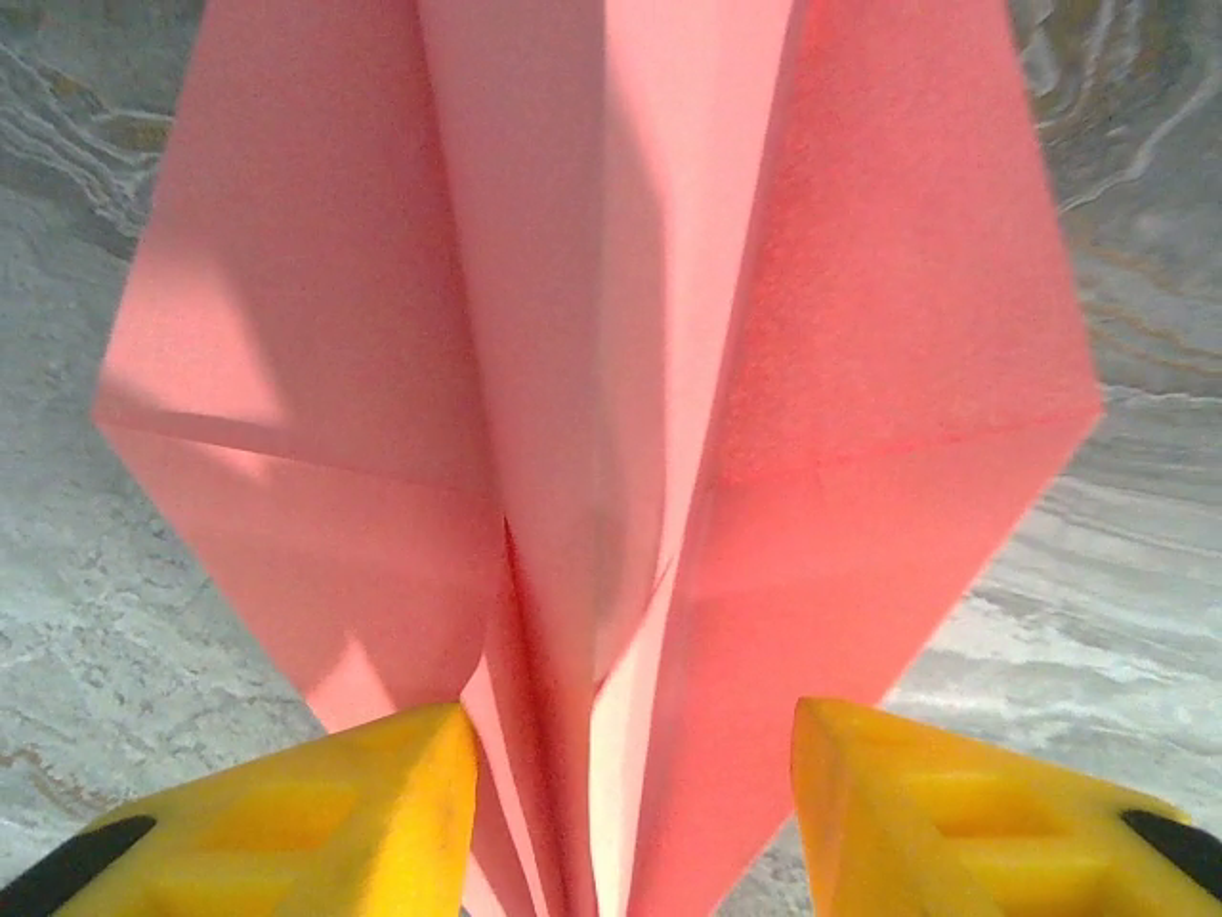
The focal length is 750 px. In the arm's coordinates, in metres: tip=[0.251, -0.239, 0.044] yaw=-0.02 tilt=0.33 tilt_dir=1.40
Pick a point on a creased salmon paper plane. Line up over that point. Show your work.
Creased salmon paper plane: at (611, 346)
Spot straight below the gripper: (627, 709)
Gap right in the image ≈ -0.002 m
Gap up in the image ≈ 0.049 m
Image right, in the arm's axes = (cos(yaw), sin(yaw)) = (cos(-0.02), sin(-0.02)) = (1.000, -0.020)
Image up, in the arm's axes = (-sin(yaw), cos(yaw)) = (0.020, 1.000)
Move = gap right · image right + gap up · image up = -0.002 · (1.000, -0.020) + 0.049 · (0.020, 1.000) = (-0.001, 0.049) m
Target = tip + move = (0.251, -0.239) + (-0.001, 0.049) = (0.250, -0.190) m
Distance to move = √((-0.001)² + 0.049²) = 0.049 m
Lined up before moving (within 0.02 m)? 0.049 ≥ 0.02, so no
